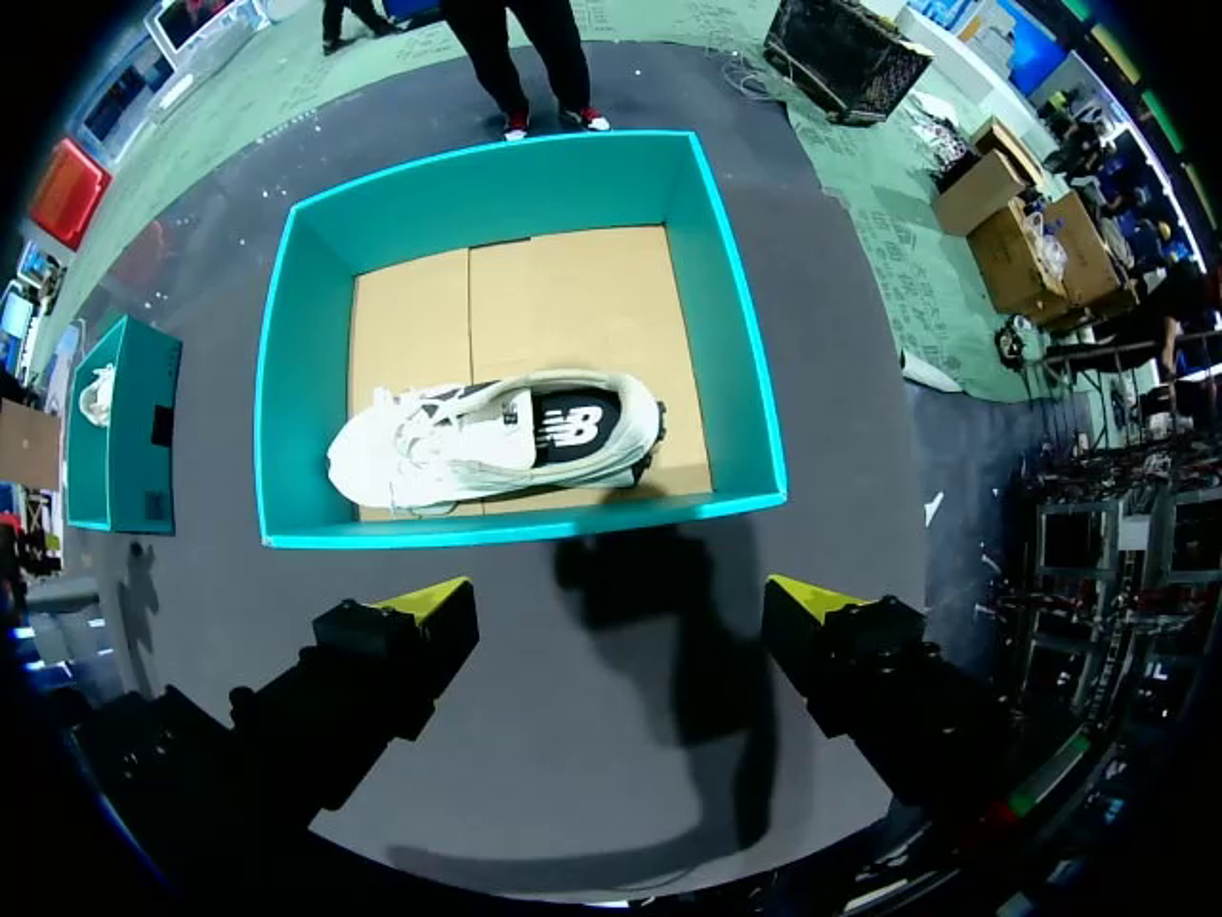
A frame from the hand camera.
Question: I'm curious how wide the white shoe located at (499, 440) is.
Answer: 7.9 centimeters.

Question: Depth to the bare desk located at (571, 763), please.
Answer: 32.2 centimeters.

